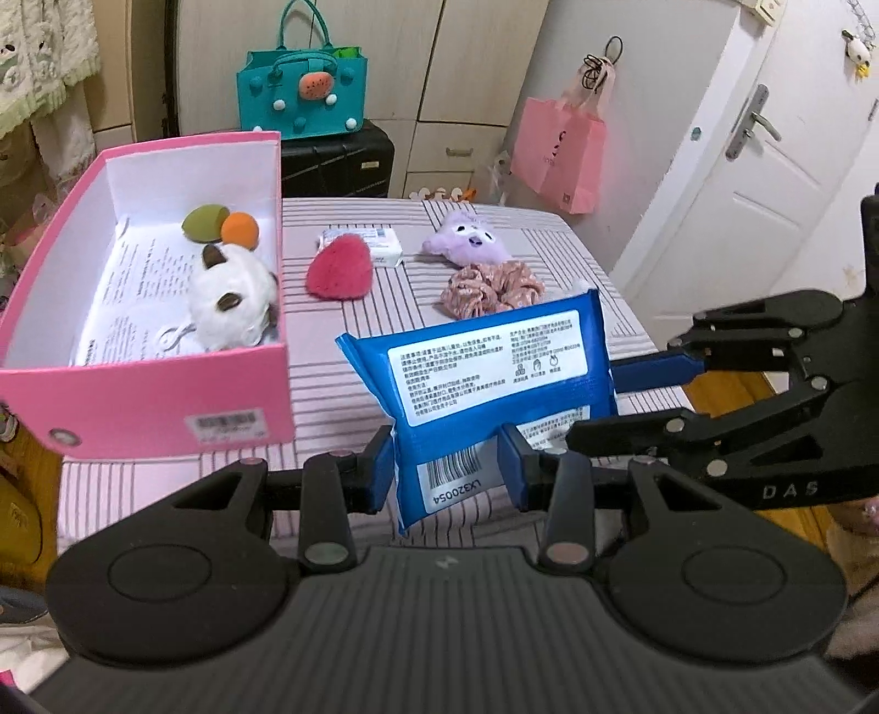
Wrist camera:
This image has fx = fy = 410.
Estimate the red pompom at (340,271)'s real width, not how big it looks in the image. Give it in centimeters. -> 5.6 cm.
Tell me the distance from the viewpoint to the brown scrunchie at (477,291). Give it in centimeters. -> 35.2 cm.
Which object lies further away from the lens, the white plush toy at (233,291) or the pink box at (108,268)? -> The pink box.
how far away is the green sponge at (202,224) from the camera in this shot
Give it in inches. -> 13.7 in.
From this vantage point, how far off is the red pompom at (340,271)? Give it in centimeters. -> 34.4 cm.
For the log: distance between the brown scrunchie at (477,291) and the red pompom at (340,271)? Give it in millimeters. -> 120 mm.
